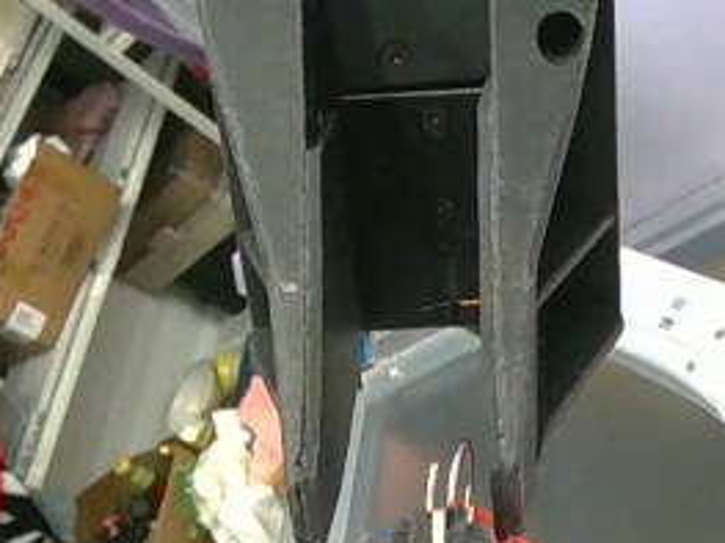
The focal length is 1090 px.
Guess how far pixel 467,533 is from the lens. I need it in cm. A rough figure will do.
about 14 cm
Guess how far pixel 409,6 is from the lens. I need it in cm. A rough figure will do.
about 20 cm
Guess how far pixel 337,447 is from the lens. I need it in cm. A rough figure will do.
about 17 cm
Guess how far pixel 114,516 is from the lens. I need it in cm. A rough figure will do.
about 220 cm
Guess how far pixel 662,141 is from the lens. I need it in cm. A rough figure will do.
about 71 cm
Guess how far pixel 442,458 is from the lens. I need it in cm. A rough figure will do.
about 78 cm
